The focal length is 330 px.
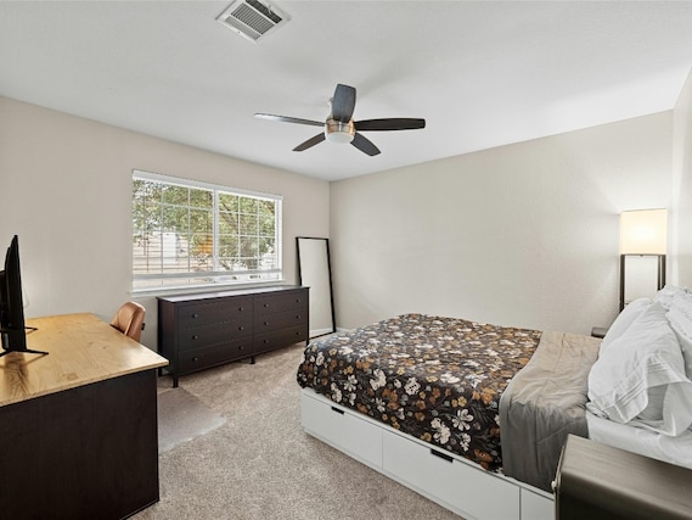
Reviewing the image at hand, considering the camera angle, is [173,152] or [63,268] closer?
[63,268]

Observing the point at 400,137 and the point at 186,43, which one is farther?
the point at 400,137

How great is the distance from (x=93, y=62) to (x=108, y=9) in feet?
2.08

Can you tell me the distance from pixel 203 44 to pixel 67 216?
2141 mm

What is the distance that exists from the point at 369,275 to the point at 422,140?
2.21 metres

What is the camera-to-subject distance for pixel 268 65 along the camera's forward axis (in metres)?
2.20

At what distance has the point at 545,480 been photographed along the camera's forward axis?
1.44 m

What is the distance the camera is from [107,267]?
3.22 meters

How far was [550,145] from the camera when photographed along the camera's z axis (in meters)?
3.58

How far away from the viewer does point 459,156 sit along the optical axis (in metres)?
4.22

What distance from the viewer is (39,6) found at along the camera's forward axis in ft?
5.51

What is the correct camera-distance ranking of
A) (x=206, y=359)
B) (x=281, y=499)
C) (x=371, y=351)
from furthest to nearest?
(x=206, y=359) → (x=371, y=351) → (x=281, y=499)

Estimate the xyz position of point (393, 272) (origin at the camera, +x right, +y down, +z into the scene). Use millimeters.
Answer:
(690, 177, 4872)

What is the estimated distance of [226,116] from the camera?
2.99 meters

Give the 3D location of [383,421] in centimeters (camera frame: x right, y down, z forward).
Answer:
(23, 98, 201)

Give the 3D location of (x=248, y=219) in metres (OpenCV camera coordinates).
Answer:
(-1.36, -0.56, 4.58)

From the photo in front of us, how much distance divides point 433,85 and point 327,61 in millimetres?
837

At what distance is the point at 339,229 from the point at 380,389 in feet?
12.4

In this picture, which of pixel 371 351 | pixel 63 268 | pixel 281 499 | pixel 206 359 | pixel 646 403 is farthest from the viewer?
pixel 206 359

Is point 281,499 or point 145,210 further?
point 145,210

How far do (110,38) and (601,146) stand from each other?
4134 millimetres

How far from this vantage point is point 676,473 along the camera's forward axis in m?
1.03

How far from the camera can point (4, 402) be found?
128 centimetres
